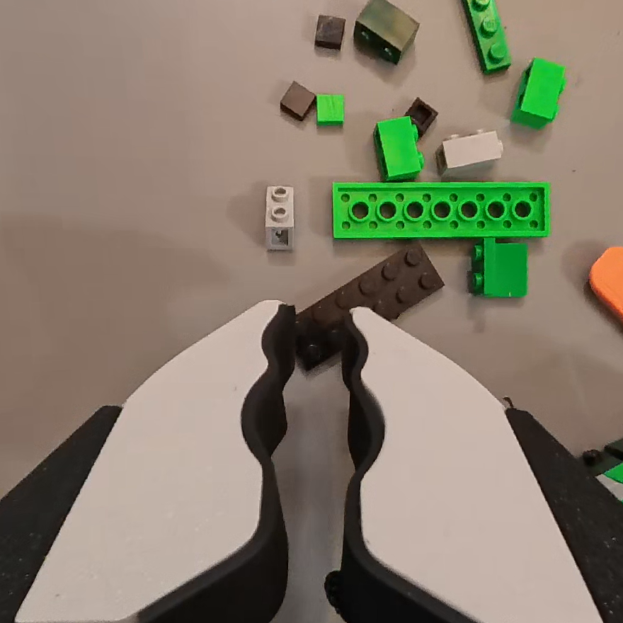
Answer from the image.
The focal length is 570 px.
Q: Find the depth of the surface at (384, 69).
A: 177 mm
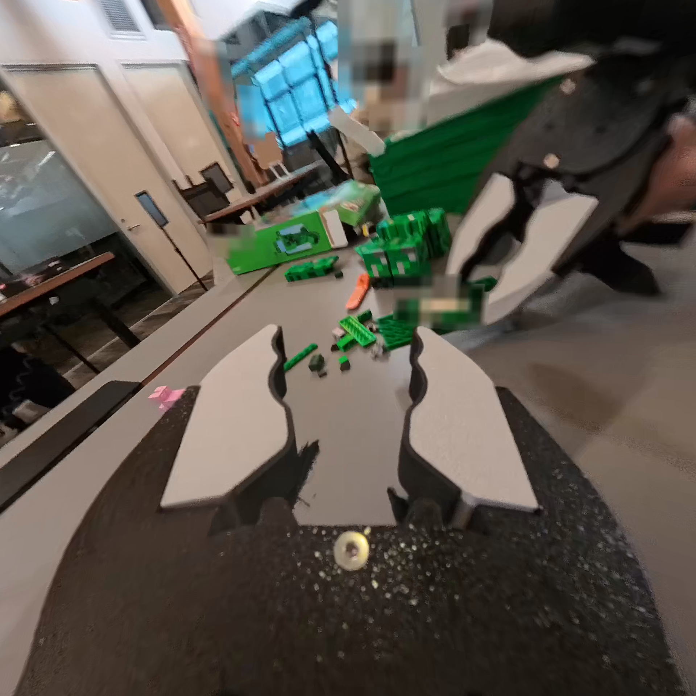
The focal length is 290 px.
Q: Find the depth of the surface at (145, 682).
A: 37 mm
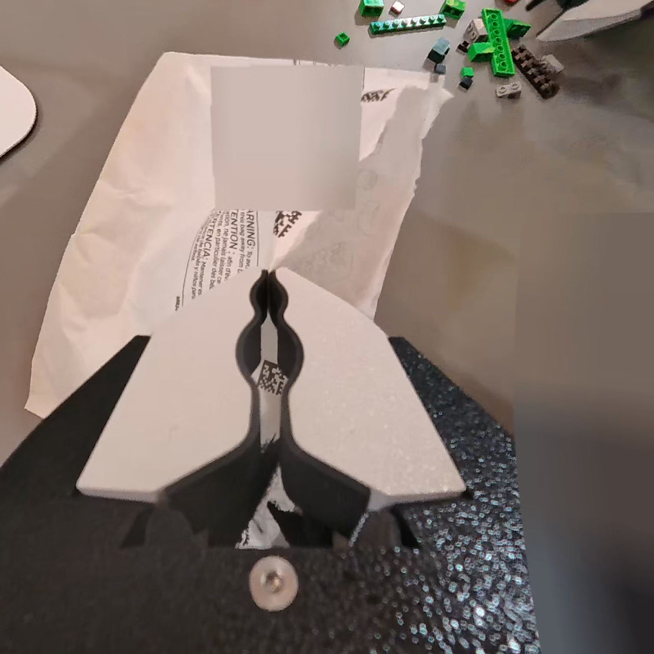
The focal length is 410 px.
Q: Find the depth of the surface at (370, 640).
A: 49 mm
